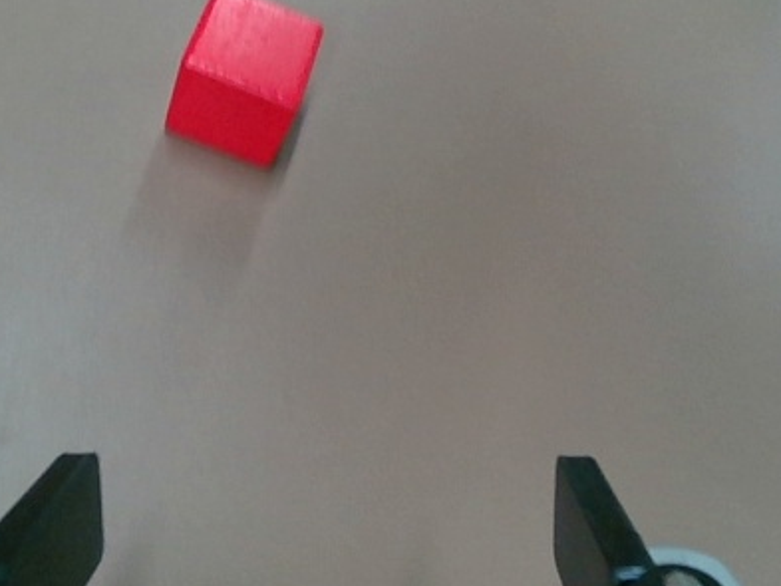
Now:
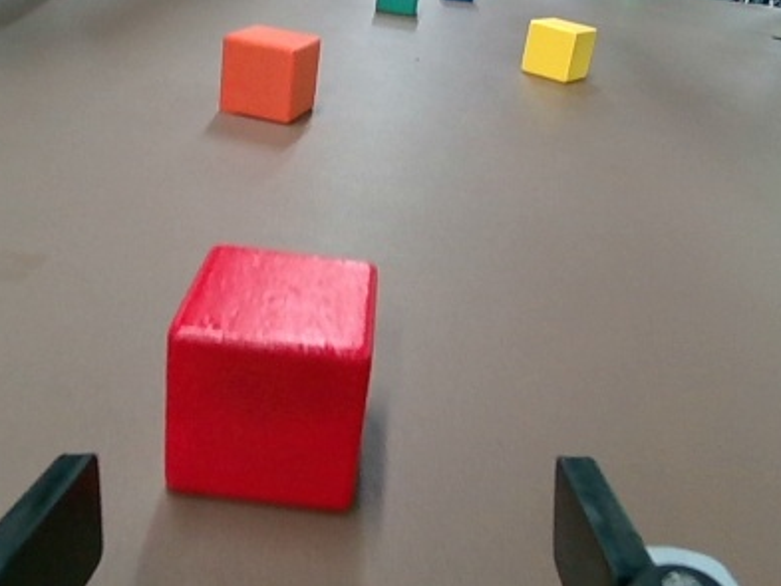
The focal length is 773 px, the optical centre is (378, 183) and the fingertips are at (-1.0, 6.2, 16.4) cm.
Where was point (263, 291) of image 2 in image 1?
[243, 33]
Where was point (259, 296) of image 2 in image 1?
[240, 38]
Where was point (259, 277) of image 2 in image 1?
[242, 20]
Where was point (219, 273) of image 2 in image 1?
[217, 11]
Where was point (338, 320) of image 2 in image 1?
[287, 73]
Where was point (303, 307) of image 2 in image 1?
[267, 55]
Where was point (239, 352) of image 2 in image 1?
[222, 85]
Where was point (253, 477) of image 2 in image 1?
[217, 139]
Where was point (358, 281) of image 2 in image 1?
[306, 39]
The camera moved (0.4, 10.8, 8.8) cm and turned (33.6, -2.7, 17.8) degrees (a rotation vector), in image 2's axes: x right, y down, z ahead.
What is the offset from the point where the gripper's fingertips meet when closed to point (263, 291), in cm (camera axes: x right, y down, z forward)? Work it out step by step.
Match in image 1: (243, 33)
Lens distortion: small
With the camera's turn undone = (243, 33) rotated by (-33.6, 2.7, -17.8) degrees = (305, 545)
Disparity in y = 545 - 291 = 254 px
Pixels from centre = 545 - 183 = 362 px
Depth = (focal length × move down - pixels from centre × move ahead) / disparity = (773 × 10.8 - 362 × 8.8) / 254 = (8348.4 - 3185.6) / 254 = 5162.8 / 254 = 20.3 cm
Right of the camera = (x - centre x) × depth / focal length = (263 - 378) × 20.3 / 773 = -3.0 cm
Down from the camera = (y - centre y) × depth / focal length = (291 - 183) × 20.3 / 773 = 2.8 cm
Offset = (right, down, depth) - fingertips = (-3.0, 2.8, 20.3) - (-1.0, 6.2, 16.4) = (-2.0, -3.4, 3.9) cm
If I closed now, would that point be between the fingertips? no
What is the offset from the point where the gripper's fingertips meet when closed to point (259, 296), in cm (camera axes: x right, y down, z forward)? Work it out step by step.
Match in image 1: (240, 38)
Lens distortion: small
With the camera's turn undone = (240, 38) rotated by (-33.6, 2.7, -17.8) degrees = (303, 552)
Disparity in y = 552 - 296 = 256 px
Pixels from centre = 552 - 183 = 369 px
Depth = (focal length × move down - pixels from centre × move ahead) / disparity = (773 × 10.8 - 369 × 8.8) / 256 = (8348.4 - 3247.2) / 256 = 5101.2 / 256 = 19.9 cm
Right of the camera = (x - centre x) × depth / focal length = (259 - 378) × 19.9 / 773 = -3.1 cm
Down from the camera = (y - centre y) × depth / focal length = (296 - 183) × 19.9 / 773 = 2.9 cm
Offset = (right, down, depth) - fingertips = (-3.1, 2.9, 19.9) - (-1.0, 6.2, 16.4) = (-2.1, -3.3, 3.5) cm
If I closed now, would that point be between the fingertips? no
